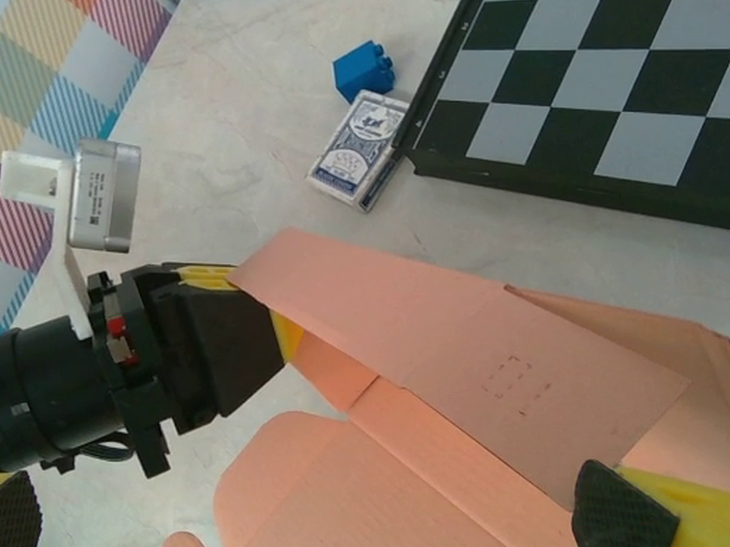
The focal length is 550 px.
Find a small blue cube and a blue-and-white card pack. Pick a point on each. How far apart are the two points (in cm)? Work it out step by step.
Small blue cube: pixel (362, 67), depth ≈ 45.0 cm
Blue-and-white card pack: pixel (362, 144), depth ≈ 43.7 cm
Difference in the image plane ≈ 6.7 cm
Depth difference = 45.0 - 43.7 = 1.3 cm
Distance = √(difference in the image plane² + depth difference²) = √(6.7² + 1.3²) = 6.8 cm
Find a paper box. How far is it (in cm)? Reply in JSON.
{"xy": [416, 501], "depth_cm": 23.9}
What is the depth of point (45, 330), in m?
0.23
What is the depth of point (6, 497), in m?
0.08
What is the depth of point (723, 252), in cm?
28.6
